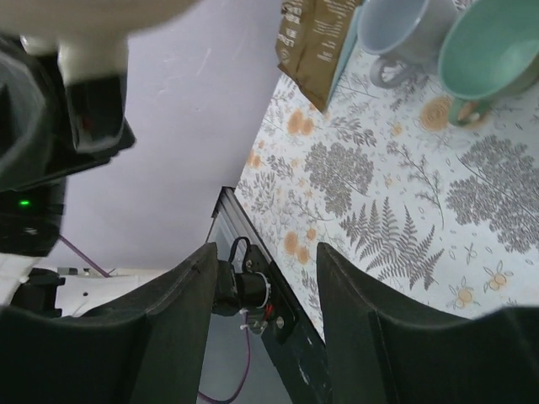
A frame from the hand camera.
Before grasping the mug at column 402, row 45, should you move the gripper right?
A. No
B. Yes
B.
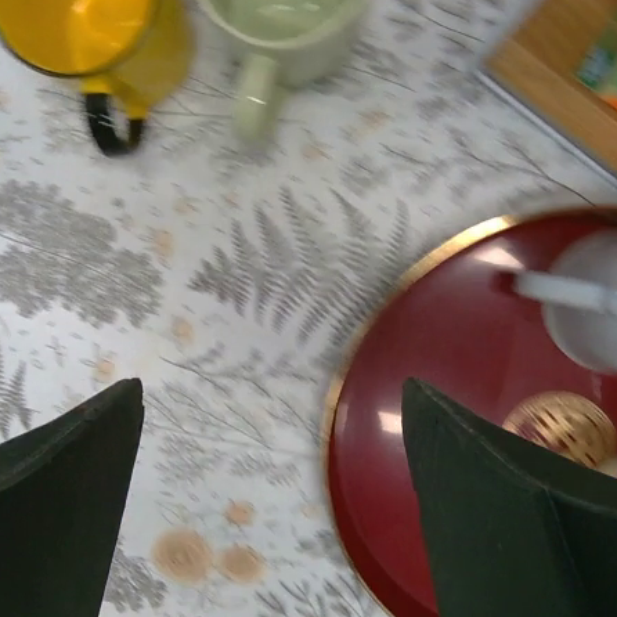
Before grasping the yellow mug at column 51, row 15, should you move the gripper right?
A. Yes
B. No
B.
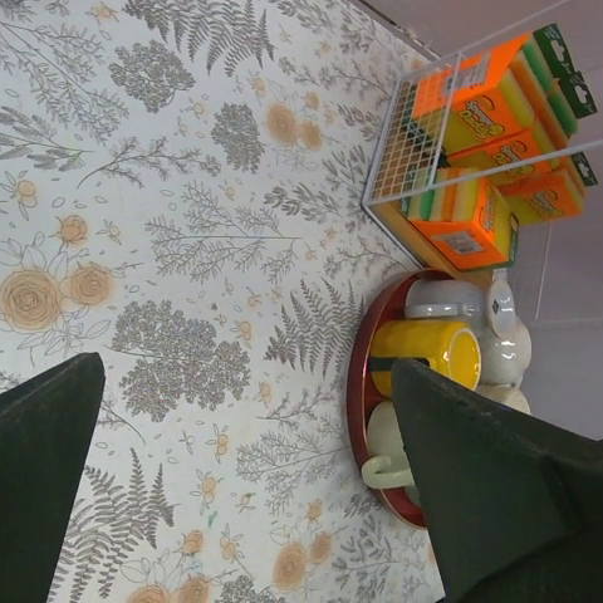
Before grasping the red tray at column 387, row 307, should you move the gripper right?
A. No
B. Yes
B.
